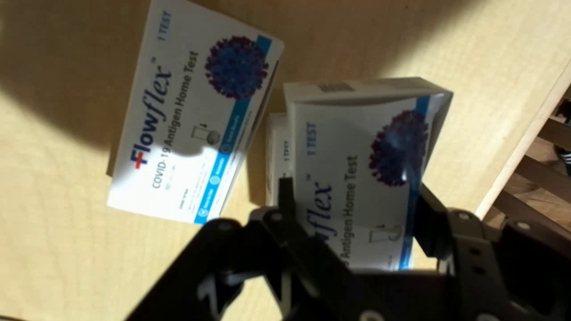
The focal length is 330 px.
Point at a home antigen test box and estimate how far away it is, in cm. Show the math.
Pixel: (207, 65)
Edge pixels: (129, 99), (256, 128)
Span in pixels = sqrt((256 - 129)^2 + (128 - 99)^2) = 130 px
Actual span ≈ 6.6 cm
Depth = focal length * actual span / span in pixels = 330 * 6.6 / 130 = 16.8 cm
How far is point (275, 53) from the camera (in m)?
0.17
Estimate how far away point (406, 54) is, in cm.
21.5
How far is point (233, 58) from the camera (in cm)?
16.5
